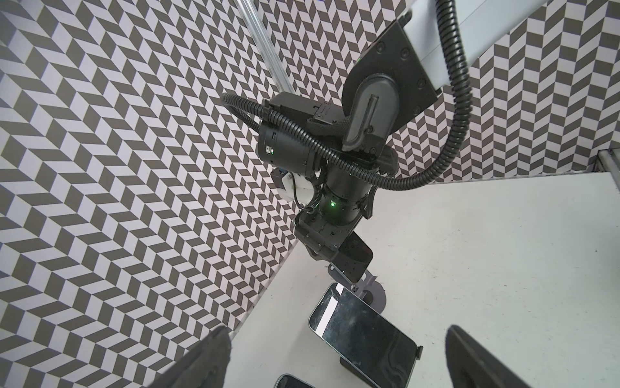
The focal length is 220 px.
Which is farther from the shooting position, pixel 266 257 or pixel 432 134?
pixel 266 257

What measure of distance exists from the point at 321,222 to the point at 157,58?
1.580ft

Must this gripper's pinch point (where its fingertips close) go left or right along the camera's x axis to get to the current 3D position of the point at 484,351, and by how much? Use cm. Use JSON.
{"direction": "right", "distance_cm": 5.2}

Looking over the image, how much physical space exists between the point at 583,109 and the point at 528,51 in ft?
0.504

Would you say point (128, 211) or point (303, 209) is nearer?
point (303, 209)

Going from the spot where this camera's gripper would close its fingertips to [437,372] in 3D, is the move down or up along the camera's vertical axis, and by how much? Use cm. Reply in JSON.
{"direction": "down", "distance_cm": 16.9}

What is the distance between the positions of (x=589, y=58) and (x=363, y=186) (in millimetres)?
502

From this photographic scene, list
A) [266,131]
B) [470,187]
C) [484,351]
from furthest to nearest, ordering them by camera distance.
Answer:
[470,187]
[266,131]
[484,351]

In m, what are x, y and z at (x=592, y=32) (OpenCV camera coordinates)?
(0.440, -0.291, 0.369)

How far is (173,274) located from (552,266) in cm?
70.4

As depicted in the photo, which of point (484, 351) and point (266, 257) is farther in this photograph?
point (266, 257)

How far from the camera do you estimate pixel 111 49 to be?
0.386m

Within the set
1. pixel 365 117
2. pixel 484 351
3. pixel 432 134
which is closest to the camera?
pixel 484 351

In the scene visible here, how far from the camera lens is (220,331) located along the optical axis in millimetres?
85

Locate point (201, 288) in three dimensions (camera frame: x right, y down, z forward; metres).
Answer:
(-0.306, 0.167, 0.501)

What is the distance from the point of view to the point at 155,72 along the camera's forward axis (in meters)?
0.438

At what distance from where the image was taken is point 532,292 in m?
0.337

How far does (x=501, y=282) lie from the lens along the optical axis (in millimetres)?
366

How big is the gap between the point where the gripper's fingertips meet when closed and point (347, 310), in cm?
23.0

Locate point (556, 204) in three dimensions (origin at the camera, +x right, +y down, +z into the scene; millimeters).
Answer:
(431, -15, 418)

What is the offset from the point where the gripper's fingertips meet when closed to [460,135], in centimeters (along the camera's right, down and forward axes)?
(8.7, -9.9, 5.2)

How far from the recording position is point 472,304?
36.1 centimetres

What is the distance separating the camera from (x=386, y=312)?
1.360 feet

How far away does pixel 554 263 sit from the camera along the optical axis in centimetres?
35.2

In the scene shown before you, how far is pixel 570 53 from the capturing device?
1.289 feet

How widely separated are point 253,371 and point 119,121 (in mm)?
514

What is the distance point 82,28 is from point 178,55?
140 millimetres
